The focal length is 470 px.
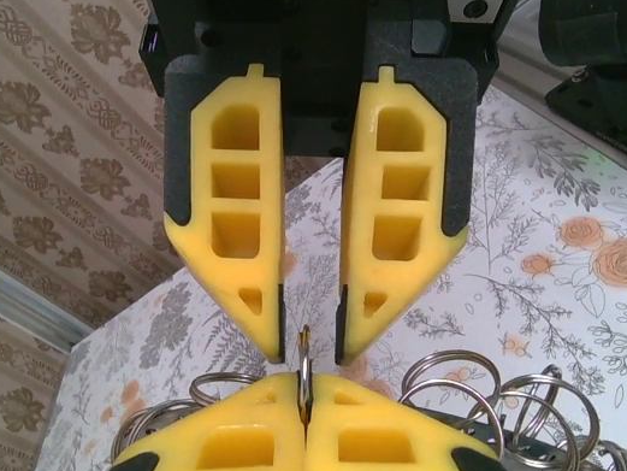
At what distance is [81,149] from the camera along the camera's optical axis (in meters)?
0.613

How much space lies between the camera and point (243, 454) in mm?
73

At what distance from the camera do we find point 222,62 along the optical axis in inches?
4.18

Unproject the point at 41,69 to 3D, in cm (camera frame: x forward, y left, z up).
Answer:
(54.8, 33.0, 20.1)

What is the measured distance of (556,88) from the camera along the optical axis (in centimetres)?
45.1

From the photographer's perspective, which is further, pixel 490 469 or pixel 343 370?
pixel 343 370

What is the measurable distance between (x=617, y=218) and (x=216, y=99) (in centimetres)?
33.7

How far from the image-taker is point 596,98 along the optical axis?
0.413 meters

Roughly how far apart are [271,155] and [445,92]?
4.2 cm

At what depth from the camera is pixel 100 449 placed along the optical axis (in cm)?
51.9

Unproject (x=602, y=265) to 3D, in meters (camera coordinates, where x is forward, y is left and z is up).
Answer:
(0.325, -0.197, -0.020)

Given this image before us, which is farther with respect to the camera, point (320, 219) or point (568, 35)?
point (320, 219)

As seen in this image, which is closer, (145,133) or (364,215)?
(364,215)

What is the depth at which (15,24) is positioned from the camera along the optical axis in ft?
1.694

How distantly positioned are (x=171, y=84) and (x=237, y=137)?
0.019 meters

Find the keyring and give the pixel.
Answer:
(303, 374)

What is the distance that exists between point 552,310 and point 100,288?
26.22 inches

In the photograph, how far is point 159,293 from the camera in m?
0.672
